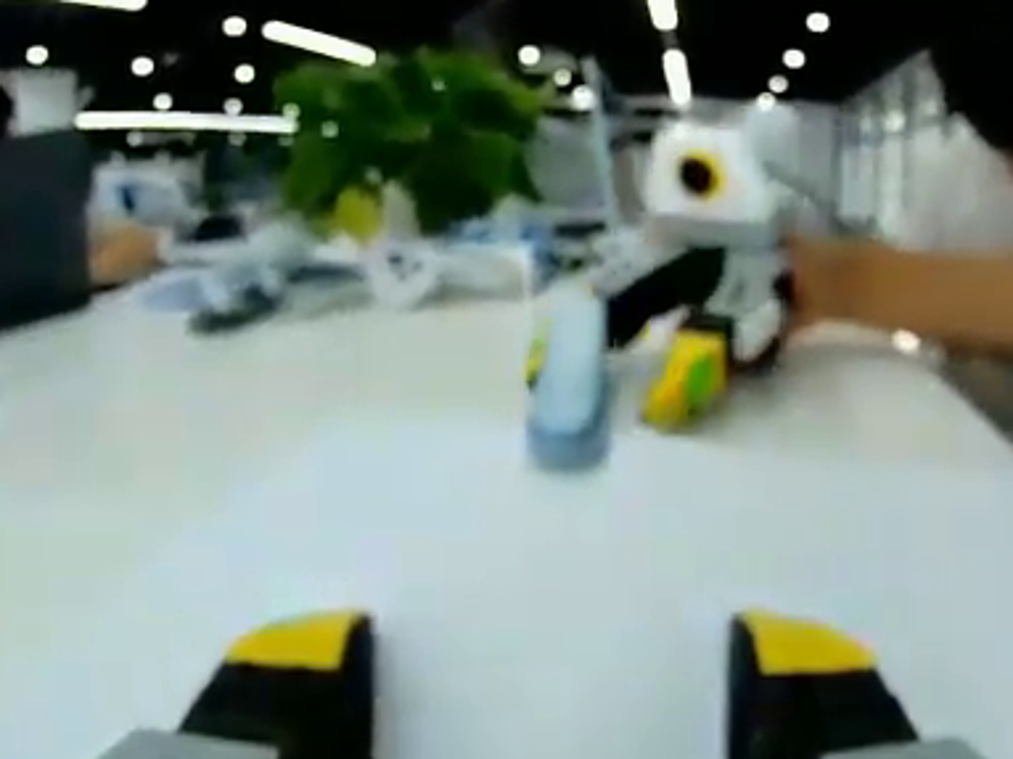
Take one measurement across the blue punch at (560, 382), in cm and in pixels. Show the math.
Actual size: about 2.7 cm
Edge pixels: (532, 382), (607, 382)
Size in the image = 607 - 532 = 75 px
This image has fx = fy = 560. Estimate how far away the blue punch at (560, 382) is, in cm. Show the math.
Distance = focal length * actual size / size in the image = 560 * 2.7 / 75 = 20.2 cm
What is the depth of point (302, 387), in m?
0.29
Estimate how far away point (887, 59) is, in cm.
446.3
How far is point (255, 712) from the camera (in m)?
0.06
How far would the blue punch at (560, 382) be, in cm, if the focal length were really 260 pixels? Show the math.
Distance = focal length * actual size / size in the image = 260 * 2.7 / 75 = 9.4 cm
